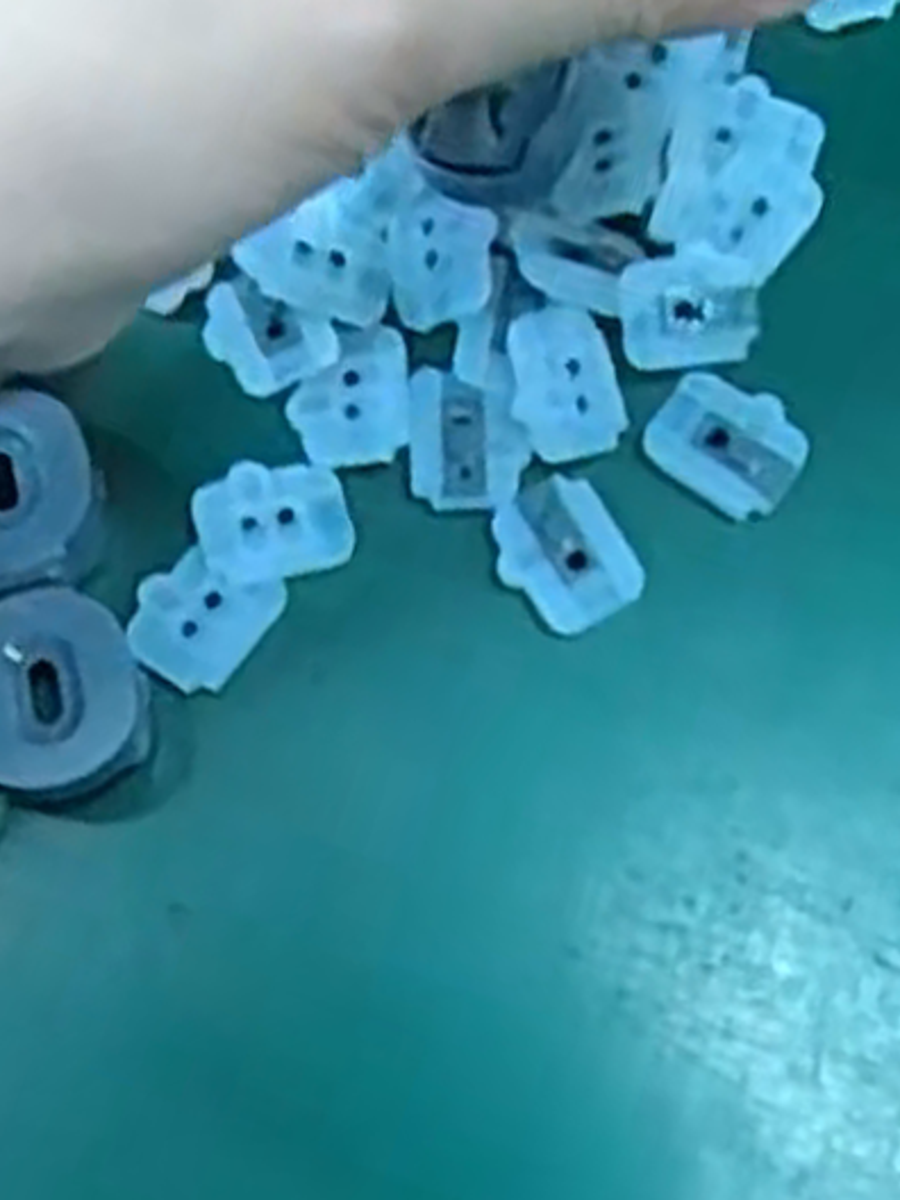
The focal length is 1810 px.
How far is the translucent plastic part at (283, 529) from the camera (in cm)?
26.0
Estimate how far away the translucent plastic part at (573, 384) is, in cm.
26.3
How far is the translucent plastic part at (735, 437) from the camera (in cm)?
26.6
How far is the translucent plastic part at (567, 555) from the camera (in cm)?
26.1
